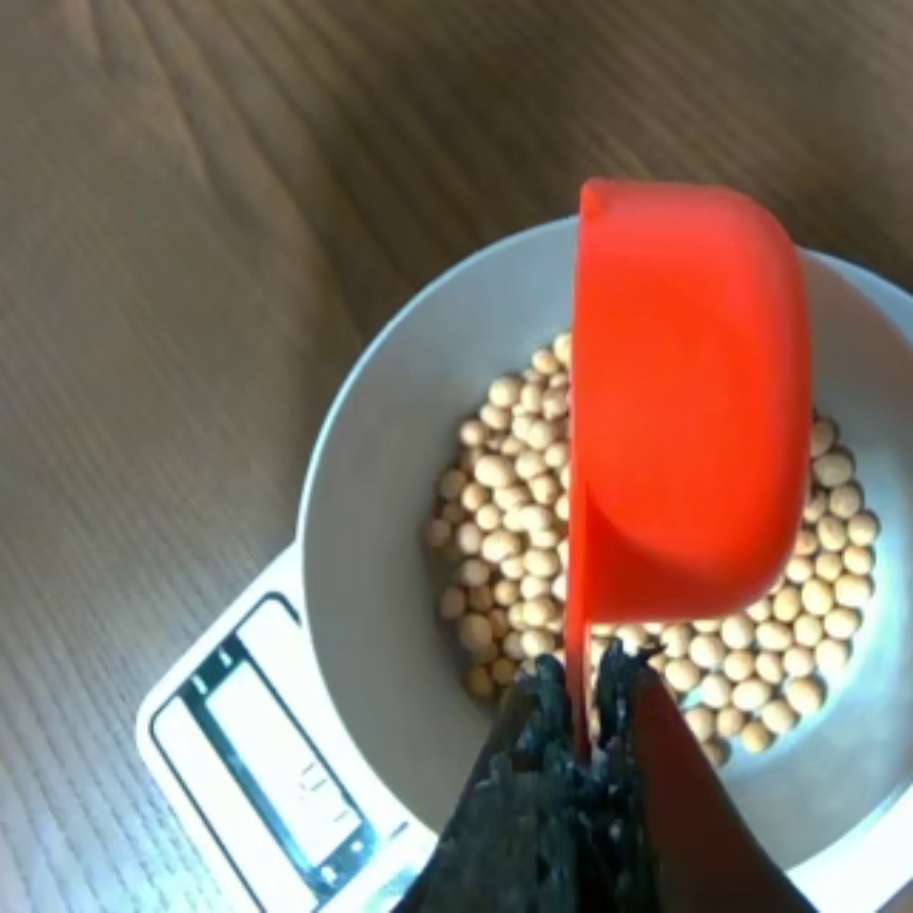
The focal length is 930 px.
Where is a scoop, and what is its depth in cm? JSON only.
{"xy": [692, 311], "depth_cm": 10.3}
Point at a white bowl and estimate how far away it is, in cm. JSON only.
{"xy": [490, 311], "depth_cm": 18.7}
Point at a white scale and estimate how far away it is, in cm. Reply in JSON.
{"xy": [314, 846], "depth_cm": 22.7}
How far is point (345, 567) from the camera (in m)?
0.18
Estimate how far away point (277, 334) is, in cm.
28.3
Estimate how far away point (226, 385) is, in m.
0.28
